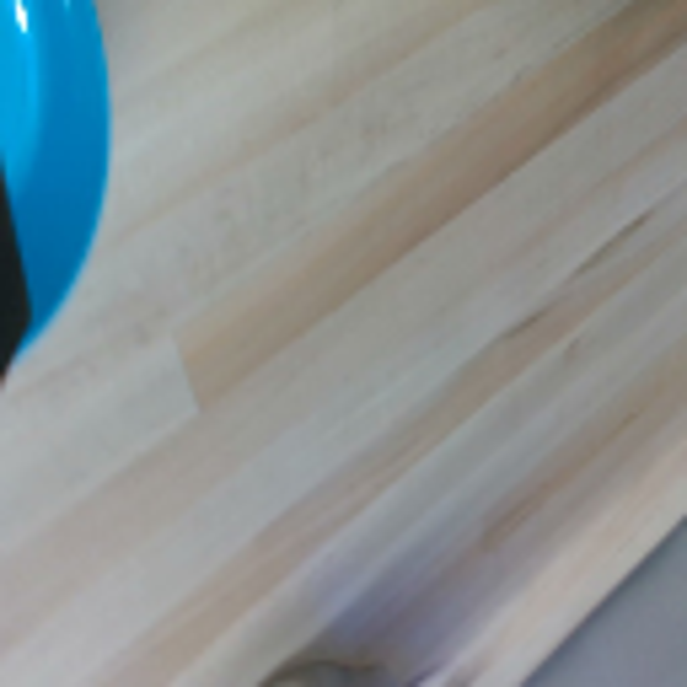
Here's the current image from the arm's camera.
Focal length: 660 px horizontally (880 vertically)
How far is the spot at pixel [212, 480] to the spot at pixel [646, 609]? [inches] 18.6
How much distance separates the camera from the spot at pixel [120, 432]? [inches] 10.7
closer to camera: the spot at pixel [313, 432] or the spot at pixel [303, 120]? spot at pixel [303, 120]
